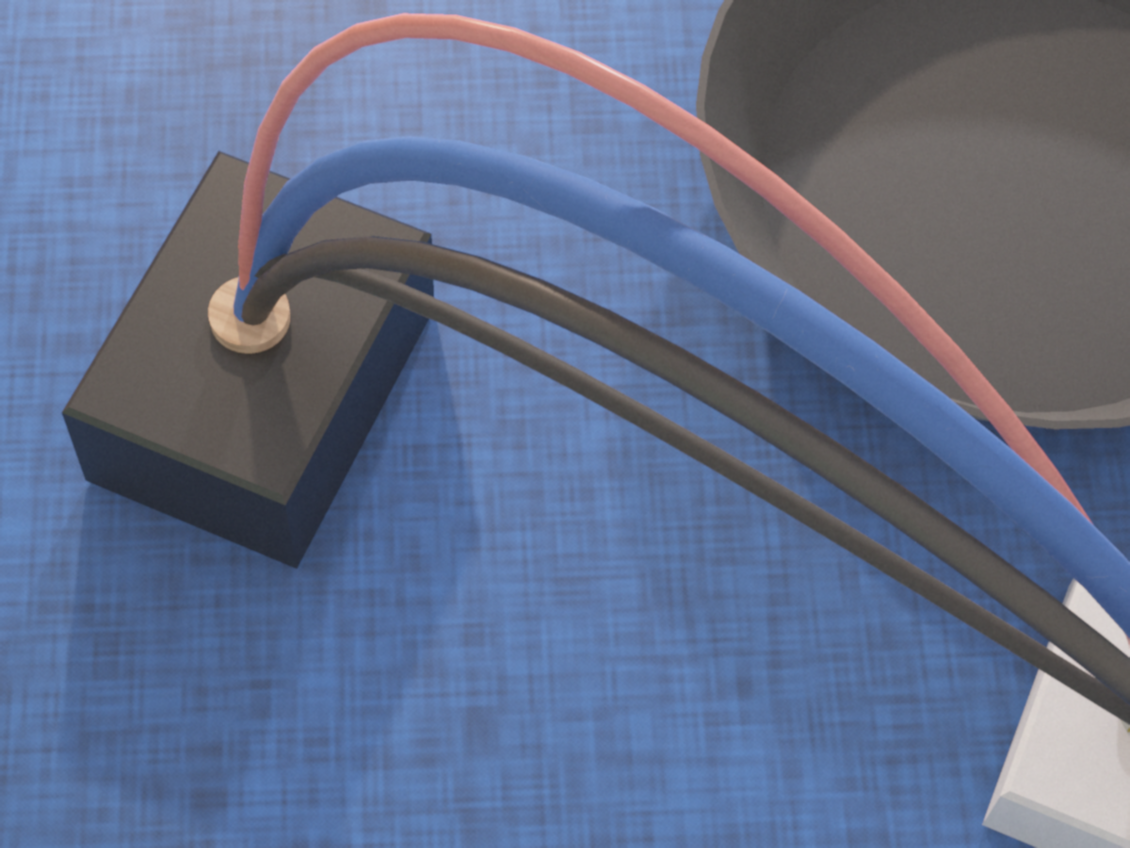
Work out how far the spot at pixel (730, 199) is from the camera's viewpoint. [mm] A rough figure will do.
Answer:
822 mm
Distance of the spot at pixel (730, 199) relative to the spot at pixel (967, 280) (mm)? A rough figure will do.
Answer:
94 mm
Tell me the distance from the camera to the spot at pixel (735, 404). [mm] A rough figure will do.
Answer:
576 mm
